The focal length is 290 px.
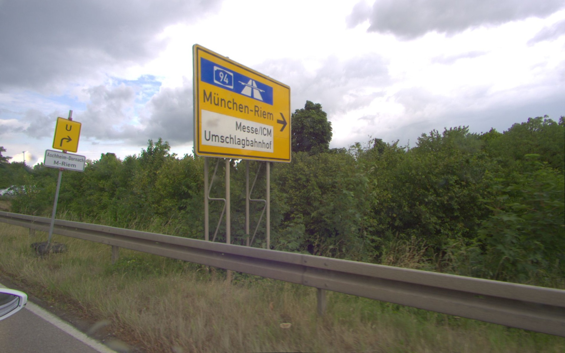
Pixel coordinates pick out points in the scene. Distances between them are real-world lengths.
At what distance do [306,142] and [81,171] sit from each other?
49.8 feet

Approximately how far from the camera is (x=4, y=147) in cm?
5896

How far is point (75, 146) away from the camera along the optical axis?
19.7ft

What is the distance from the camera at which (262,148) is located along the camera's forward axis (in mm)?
5175

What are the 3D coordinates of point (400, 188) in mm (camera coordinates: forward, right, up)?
(12556, 5125, -263)

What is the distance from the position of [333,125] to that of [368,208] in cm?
1565

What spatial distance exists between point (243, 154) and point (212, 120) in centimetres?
79

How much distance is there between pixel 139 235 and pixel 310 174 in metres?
9.24

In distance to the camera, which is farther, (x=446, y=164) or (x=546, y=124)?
(x=546, y=124)

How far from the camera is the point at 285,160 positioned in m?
5.74

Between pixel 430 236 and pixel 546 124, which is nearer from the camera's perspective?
pixel 430 236

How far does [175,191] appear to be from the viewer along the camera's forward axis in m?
18.9

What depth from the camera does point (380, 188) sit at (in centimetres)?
1310

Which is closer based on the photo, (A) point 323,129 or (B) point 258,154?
(B) point 258,154

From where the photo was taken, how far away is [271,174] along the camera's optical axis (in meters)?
15.8

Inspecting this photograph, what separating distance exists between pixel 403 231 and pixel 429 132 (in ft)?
116

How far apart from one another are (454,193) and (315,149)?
955 centimetres

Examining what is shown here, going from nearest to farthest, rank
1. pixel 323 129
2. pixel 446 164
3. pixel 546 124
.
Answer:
pixel 446 164 < pixel 323 129 < pixel 546 124

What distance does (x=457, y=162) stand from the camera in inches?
473

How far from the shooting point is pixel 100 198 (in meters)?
24.8

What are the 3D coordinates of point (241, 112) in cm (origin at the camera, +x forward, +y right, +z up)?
(468, -68, 108)

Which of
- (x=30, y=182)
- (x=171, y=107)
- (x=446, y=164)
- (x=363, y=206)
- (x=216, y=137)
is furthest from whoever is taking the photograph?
(x=30, y=182)

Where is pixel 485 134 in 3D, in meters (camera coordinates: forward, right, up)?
(46.04, 32.34, 7.27)
